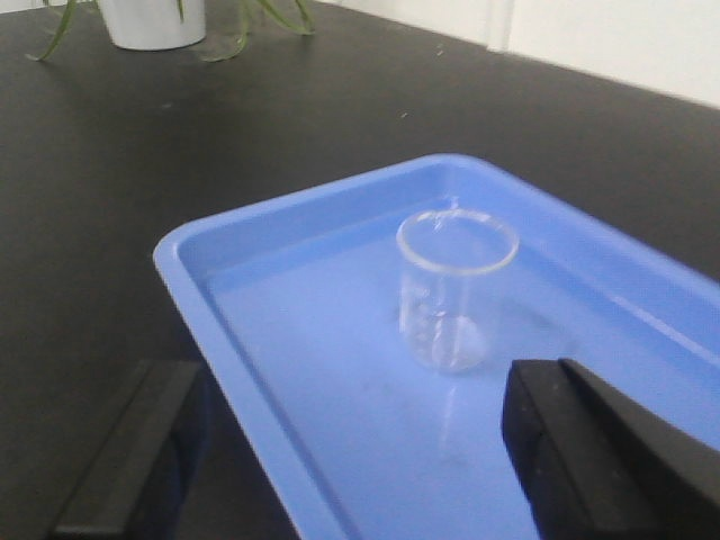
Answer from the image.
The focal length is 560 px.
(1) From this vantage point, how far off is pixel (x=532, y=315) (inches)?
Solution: Depth: 13.3 inches.
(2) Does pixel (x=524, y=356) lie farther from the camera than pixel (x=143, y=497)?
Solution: Yes.
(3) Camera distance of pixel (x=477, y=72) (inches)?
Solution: It's about 30.1 inches away.
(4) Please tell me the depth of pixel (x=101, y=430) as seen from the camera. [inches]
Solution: I'd estimate 3.5 inches.
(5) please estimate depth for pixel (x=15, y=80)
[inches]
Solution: Depth: 29.0 inches.
